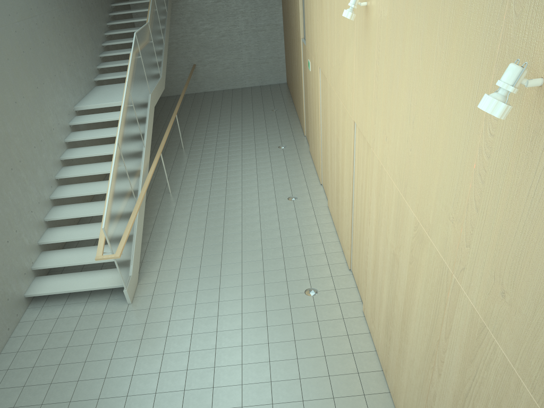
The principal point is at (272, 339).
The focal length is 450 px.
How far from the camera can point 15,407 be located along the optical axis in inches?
200

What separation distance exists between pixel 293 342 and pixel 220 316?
1132mm

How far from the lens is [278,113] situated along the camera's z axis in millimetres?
12835

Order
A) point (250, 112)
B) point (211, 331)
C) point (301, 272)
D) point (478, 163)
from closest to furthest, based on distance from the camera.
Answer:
point (478, 163), point (211, 331), point (301, 272), point (250, 112)

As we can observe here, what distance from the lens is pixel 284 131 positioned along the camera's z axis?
38.0 ft

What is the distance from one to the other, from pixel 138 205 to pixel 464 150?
545 centimetres

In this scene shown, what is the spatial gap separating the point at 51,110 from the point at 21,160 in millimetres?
1780

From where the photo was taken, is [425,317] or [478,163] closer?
[478,163]

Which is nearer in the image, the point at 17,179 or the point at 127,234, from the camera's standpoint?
the point at 127,234

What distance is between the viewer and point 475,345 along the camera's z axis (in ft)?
8.25

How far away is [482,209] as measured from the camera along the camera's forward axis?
7.45 feet

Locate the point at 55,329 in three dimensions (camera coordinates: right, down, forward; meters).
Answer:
(-2.93, -0.14, 6.10)

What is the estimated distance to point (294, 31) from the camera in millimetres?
11148

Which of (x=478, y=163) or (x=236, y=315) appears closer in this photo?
(x=478, y=163)

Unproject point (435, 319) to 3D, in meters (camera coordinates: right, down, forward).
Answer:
(1.13, -0.14, 3.11)

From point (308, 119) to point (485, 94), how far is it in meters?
9.38

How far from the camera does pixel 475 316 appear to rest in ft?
8.14

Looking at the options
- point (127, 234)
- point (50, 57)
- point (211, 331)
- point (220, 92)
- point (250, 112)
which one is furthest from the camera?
point (220, 92)

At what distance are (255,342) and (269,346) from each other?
0.19 m

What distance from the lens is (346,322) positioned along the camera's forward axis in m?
5.65

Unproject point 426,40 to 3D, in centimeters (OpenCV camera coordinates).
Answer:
(95, -183, 277)

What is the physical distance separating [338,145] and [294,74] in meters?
7.39

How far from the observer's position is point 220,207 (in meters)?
8.51
